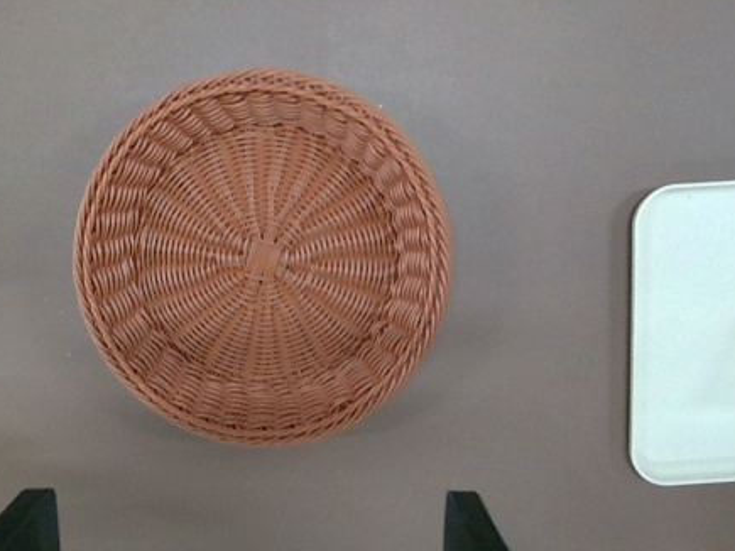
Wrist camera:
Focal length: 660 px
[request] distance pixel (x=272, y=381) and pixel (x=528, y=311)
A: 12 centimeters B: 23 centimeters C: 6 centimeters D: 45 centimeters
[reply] B
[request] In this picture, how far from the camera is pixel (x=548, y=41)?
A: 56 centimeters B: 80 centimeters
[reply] A
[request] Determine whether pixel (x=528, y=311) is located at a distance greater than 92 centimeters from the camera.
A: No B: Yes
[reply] A
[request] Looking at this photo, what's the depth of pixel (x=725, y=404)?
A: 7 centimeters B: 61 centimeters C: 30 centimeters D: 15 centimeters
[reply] B
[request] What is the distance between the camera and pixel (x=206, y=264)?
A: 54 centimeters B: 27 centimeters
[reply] A
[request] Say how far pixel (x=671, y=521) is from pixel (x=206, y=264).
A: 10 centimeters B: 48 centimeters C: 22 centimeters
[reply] B
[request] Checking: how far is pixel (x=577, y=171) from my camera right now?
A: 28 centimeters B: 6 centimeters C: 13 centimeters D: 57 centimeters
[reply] D
